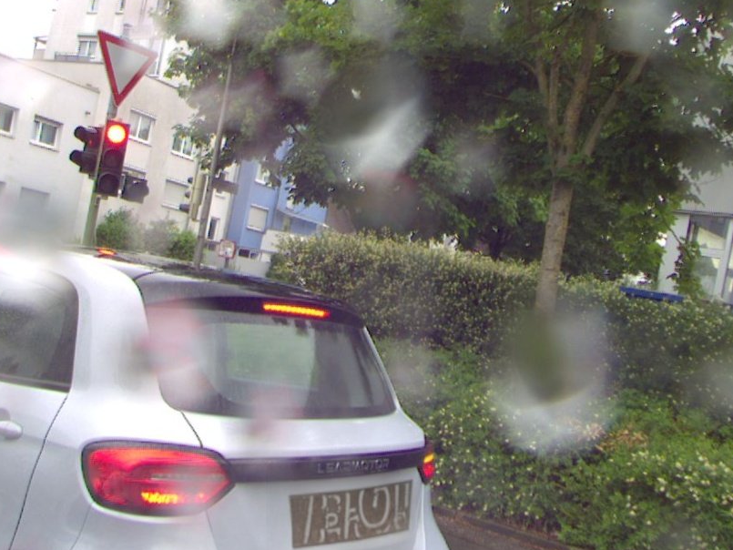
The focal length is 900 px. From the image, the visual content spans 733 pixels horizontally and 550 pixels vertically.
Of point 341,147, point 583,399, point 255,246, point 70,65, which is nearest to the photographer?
point 583,399

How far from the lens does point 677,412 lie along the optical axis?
792 cm

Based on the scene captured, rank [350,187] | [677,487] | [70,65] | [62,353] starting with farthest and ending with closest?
1. [70,65]
2. [350,187]
3. [677,487]
4. [62,353]

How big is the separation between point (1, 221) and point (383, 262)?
29.5 m

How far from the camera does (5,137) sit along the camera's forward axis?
39.3 meters

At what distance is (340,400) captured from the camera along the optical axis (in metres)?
3.53

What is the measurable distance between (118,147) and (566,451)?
40.4 metres

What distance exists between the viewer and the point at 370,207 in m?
17.8

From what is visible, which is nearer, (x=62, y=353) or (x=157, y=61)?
(x=62, y=353)

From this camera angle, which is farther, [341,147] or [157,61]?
[341,147]

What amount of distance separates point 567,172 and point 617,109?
660mm

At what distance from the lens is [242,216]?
53731 millimetres

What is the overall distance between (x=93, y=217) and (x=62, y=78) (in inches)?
256

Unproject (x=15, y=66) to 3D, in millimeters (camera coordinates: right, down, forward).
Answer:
(-15771, -8984, 39195)

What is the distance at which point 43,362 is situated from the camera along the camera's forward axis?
318 cm

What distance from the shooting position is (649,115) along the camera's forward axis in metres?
8.05

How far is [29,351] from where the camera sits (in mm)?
3112

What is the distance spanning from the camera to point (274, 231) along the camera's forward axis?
55.2 m

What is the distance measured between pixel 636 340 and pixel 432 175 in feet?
23.6

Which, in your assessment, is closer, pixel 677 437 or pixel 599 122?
pixel 677 437

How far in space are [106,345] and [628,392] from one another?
667 centimetres

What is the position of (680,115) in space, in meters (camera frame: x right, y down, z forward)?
(2.61, -1.28, 7.76)

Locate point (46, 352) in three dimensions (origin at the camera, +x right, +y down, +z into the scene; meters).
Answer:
(-1.14, 0.27, 3.12)
